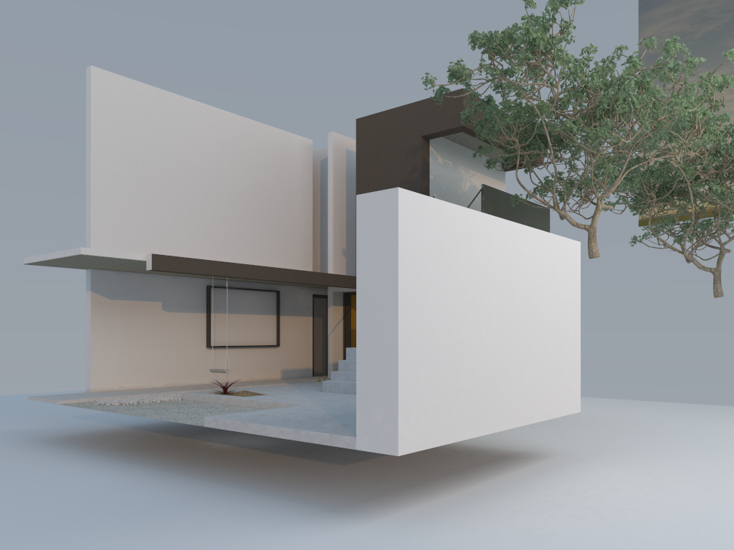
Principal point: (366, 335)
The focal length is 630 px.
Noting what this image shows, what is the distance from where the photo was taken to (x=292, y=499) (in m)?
6.55

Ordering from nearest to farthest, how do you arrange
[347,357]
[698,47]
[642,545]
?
[642,545] < [347,357] < [698,47]

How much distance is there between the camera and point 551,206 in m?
10.7

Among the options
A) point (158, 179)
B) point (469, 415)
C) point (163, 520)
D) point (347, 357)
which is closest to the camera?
point (163, 520)

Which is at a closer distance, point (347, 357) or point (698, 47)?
point (347, 357)

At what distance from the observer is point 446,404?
6.14 meters

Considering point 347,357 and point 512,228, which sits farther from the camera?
point 347,357

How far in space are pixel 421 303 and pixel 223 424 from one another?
2.79 m

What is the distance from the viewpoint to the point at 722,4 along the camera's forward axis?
1998 cm

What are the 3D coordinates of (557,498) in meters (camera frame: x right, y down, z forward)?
(1.98, 1.71, 6.58)

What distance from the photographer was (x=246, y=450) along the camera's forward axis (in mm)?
9320

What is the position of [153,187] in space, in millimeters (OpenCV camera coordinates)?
(-4112, -2837, 12162)

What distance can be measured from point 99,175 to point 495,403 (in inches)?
332

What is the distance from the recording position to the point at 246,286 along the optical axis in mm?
13923

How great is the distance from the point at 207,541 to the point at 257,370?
9073mm

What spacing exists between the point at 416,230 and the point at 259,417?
299cm

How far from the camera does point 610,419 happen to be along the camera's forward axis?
12.9 meters

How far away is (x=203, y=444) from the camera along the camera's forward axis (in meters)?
9.88

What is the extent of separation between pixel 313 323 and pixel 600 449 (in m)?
8.03

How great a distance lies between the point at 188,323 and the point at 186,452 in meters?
4.22

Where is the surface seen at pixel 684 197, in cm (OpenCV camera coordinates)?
(796, -345, 1588)

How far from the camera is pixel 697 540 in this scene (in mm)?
5246

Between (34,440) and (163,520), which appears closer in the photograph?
(163,520)
